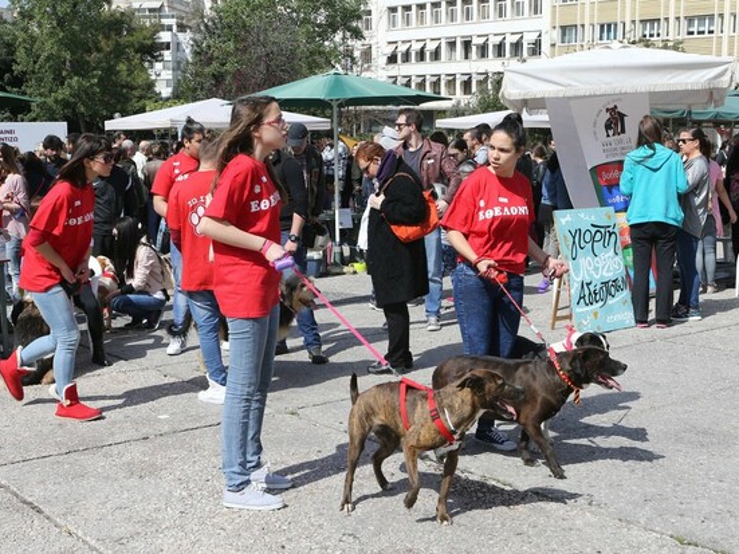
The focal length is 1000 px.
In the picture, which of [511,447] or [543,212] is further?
[543,212]

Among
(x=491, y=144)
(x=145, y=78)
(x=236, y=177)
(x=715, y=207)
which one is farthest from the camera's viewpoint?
(x=145, y=78)

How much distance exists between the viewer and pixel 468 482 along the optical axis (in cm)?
529

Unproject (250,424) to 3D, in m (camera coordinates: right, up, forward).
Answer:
(-0.59, -0.72, 4.89)

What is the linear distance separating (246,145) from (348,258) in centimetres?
973

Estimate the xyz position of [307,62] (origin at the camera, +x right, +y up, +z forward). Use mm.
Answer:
(-3645, 12678, 58930)

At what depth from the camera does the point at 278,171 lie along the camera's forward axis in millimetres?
8561

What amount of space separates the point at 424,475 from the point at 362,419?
78cm

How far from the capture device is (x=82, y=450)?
19.5ft

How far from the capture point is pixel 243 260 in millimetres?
4647

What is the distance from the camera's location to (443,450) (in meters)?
4.58

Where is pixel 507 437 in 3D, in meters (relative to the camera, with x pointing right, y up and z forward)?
(0.84, -0.98, 6.09)

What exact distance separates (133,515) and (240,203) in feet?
5.30

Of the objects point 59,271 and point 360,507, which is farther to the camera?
point 59,271

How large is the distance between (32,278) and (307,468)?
237cm

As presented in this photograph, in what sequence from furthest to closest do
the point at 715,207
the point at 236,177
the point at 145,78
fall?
the point at 145,78
the point at 715,207
the point at 236,177

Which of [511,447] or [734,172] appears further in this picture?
[734,172]

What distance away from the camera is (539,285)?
1234cm

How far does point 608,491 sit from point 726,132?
28543 mm

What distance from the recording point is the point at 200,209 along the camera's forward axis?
7.07 metres

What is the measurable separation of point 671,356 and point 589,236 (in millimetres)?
1547

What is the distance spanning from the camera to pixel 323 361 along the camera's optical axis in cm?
826

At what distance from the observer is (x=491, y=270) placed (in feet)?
18.4
